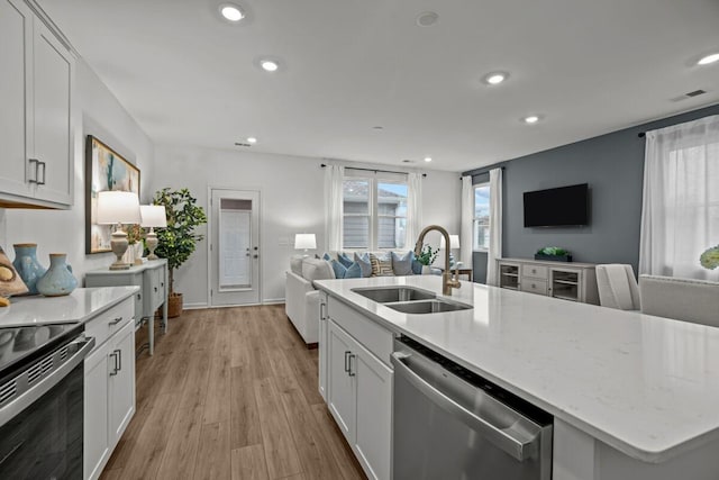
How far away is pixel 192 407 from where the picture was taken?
2.35m

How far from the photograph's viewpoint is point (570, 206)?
503cm

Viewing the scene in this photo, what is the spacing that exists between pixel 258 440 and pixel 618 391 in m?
1.93

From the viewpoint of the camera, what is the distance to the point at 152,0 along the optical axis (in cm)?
202

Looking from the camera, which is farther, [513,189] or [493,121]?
[513,189]

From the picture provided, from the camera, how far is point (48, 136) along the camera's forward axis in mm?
1698

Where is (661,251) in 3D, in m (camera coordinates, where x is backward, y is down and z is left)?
(-3.96, 0.13, -3.59)

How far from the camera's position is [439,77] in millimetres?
3014

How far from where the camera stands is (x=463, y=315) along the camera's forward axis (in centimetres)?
133

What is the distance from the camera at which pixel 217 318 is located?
4828mm

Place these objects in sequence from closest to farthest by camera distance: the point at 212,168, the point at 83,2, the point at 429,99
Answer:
1. the point at 83,2
2. the point at 429,99
3. the point at 212,168

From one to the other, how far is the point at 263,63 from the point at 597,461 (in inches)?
123

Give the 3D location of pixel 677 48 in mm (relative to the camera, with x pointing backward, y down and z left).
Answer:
(-2523, -1450, -2418)

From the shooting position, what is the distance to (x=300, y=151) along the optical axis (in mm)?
5668

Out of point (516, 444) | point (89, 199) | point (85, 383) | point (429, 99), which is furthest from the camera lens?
point (429, 99)

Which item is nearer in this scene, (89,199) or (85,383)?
(85,383)

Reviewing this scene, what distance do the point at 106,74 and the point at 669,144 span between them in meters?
6.02

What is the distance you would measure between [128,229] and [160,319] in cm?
163

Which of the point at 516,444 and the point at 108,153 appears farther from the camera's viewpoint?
the point at 108,153

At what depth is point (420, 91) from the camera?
3316 mm

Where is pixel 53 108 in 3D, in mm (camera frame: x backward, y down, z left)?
(-1740, -688, 1603)

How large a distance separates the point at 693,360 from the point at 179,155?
6104 mm

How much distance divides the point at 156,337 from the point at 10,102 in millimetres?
3147
